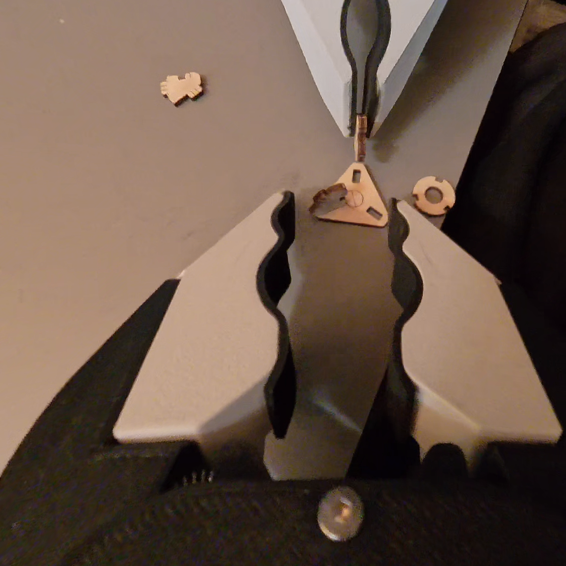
| depth order the triangular wooden plate at [359, 204] vs pixel [137, 390] - farther | The triangular wooden plate at [359, 204] |
| the triangular wooden plate at [359, 204] ↔ pixel [86, 150] distance | 11.1 centimeters |
| pixel [458, 425] depth | 6.4 centimeters |
| pixel [86, 150] camera distance | 17.0 centimeters |
| depth of pixel [47, 25] | 18.6 centimeters |
| pixel [47, 25] to pixel [137, 390] straight line | 18.8 centimeters |
| pixel [21, 22] distance from lens | 18.7 centimeters |
| pixel [44, 368] vs pixel [264, 479] closest | Pixel [264, 479] |
